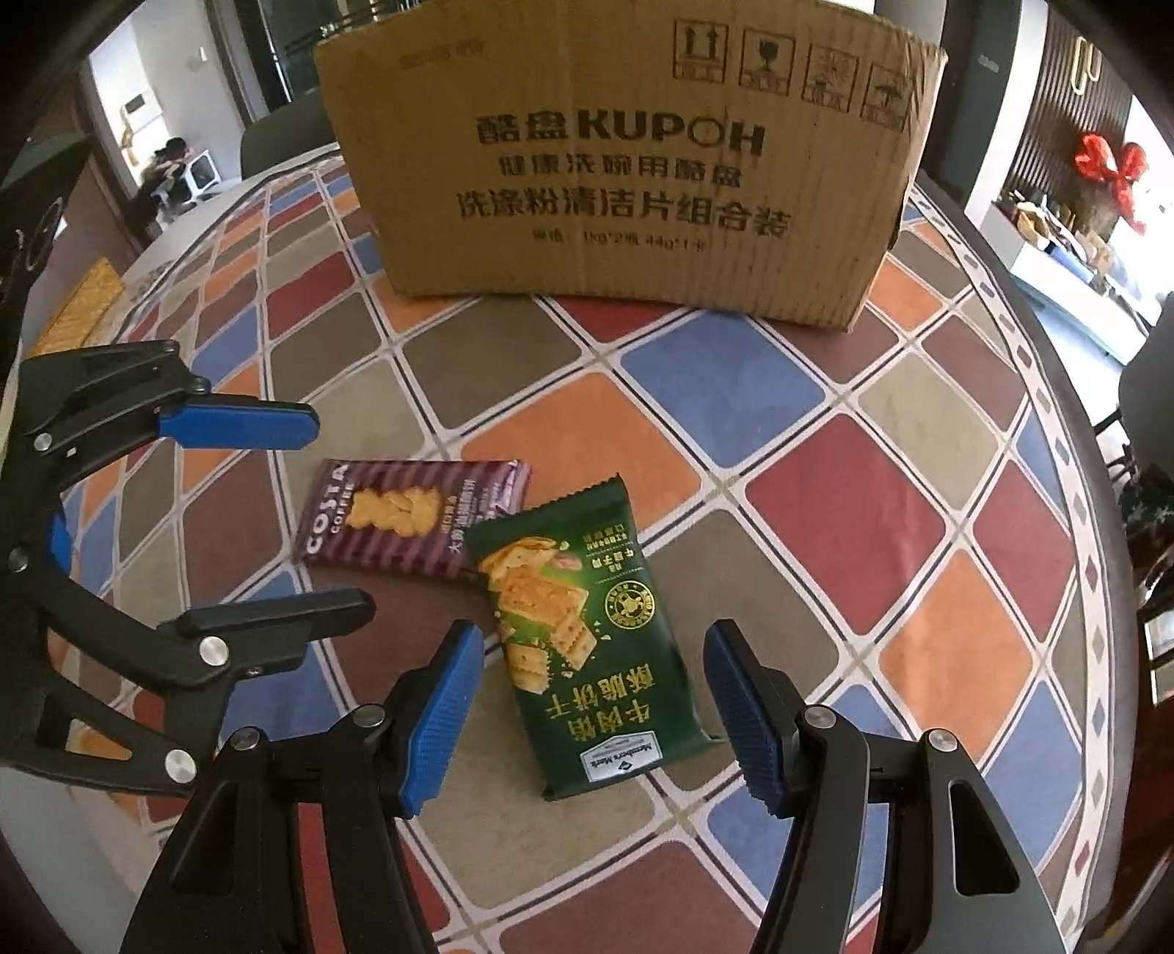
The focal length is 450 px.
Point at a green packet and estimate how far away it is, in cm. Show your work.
Position in the image: (596, 671)
Edges: (507, 666), (663, 612)
Size in the image = sqrt((663 - 507)**2 + (666 - 612)**2) = 165 px
Actual size ~ 4.5 cm
Depth = focal length * actual size / size in the image = 450 * 4.5 / 165 = 12.3 cm
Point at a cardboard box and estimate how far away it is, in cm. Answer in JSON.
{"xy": [706, 153], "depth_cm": 11.9}
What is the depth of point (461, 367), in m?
0.186
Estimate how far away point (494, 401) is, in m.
0.176
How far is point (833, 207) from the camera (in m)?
0.124
